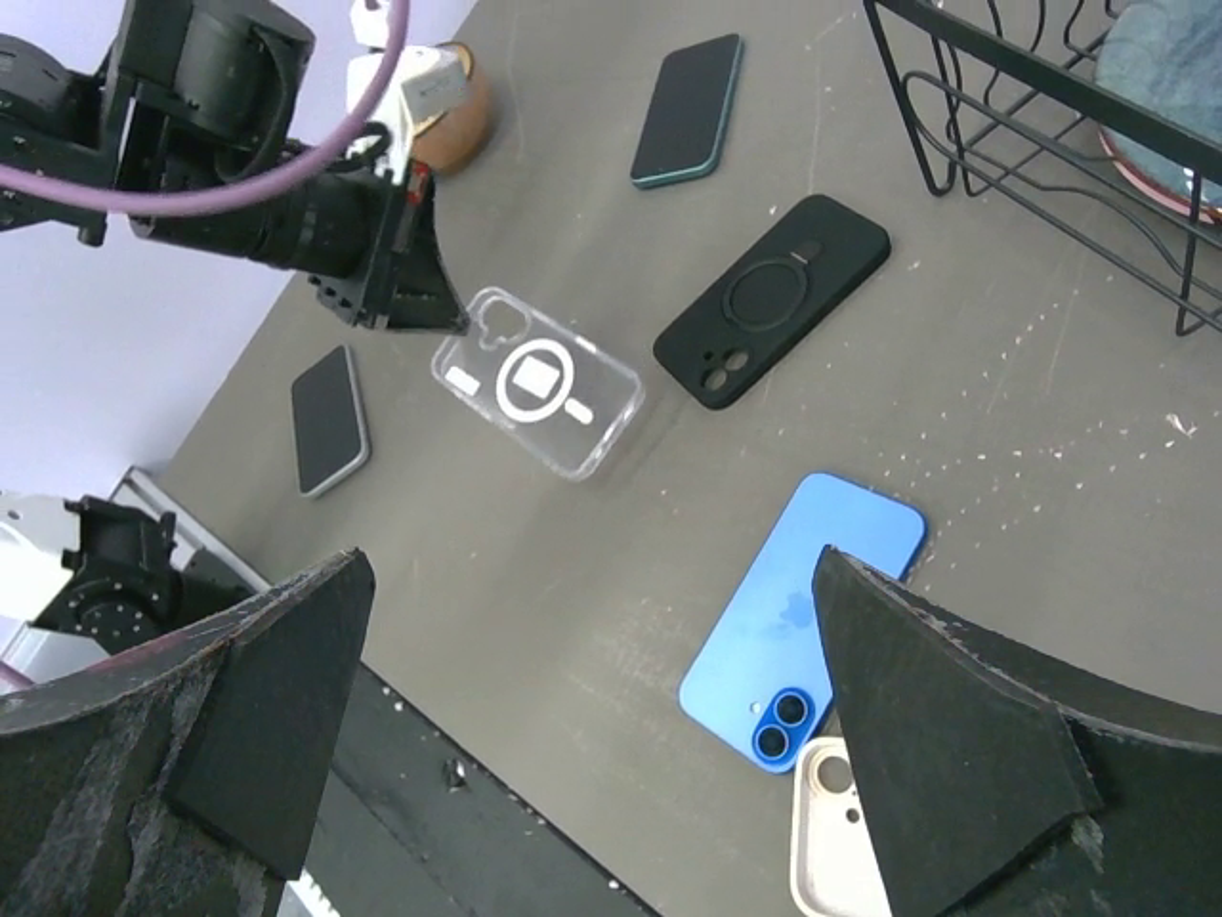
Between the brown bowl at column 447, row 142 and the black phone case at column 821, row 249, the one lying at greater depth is the brown bowl.
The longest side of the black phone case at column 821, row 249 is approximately 14.9 centimetres.
